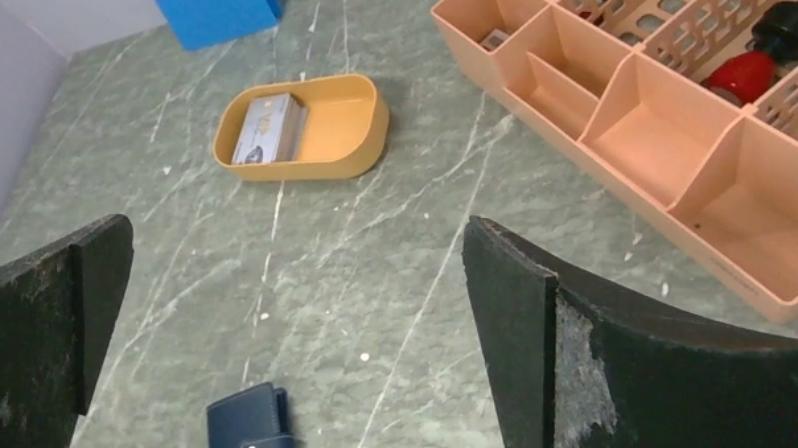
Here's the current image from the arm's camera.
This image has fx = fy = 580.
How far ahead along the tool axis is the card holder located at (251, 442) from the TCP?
39 millimetres
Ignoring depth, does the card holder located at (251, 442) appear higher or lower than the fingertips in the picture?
lower
